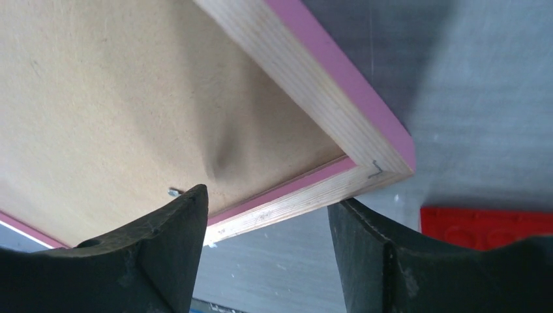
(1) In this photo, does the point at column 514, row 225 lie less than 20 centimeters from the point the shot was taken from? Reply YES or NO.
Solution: YES
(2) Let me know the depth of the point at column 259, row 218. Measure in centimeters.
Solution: ~17.0 centimeters
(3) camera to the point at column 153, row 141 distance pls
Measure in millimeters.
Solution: ~159 millimeters
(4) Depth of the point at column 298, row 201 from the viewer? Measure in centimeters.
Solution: ~14.5 centimeters
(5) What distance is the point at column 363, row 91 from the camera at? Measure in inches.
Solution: ~3.9 inches
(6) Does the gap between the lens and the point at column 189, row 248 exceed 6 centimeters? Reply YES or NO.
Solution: YES
